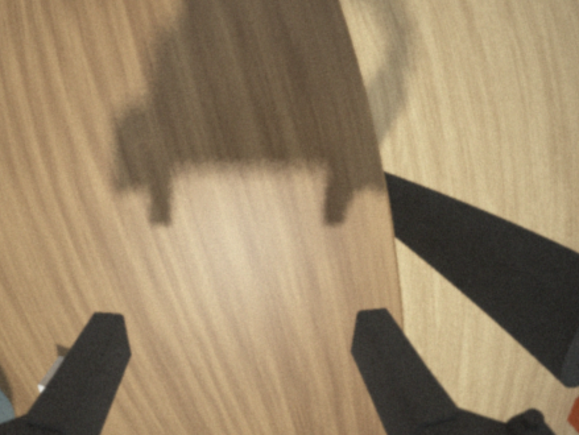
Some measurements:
1. Distance from camera to pixel [220, 380] minus distance to pixel [17, 137]: what is it? No need to be exact.
4 centimetres
2. Ranking pixel [520, 77] and pixel [218, 260] by distance from the camera, which comes out farther?
pixel [520, 77]
3. Say the depth of pixel [209, 149]. No need to be exact.
13 centimetres
4. Compute the depth of pixel [288, 328] in camera coordinates. No need to be exact.
16 centimetres
